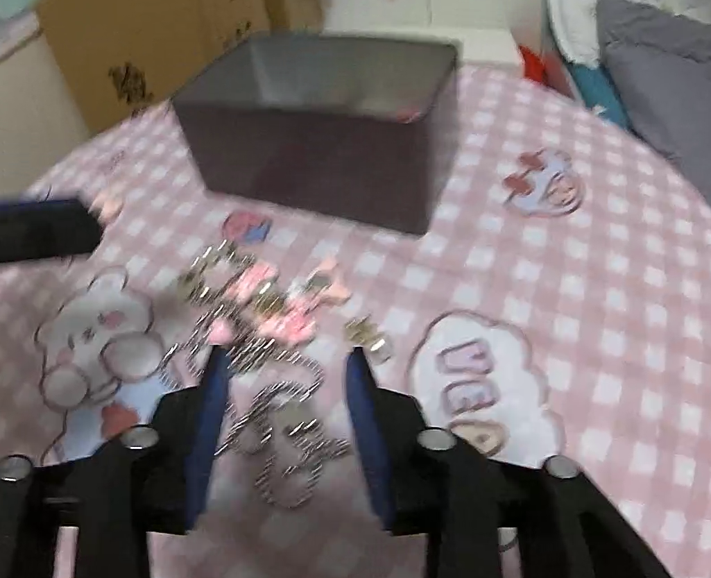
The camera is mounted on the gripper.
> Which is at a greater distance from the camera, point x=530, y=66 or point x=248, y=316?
point x=530, y=66
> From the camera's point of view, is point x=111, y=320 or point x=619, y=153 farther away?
point x=619, y=153
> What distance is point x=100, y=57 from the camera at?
71.7 centimeters
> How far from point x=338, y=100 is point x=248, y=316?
16.2 centimeters
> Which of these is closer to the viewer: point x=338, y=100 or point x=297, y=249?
point x=297, y=249
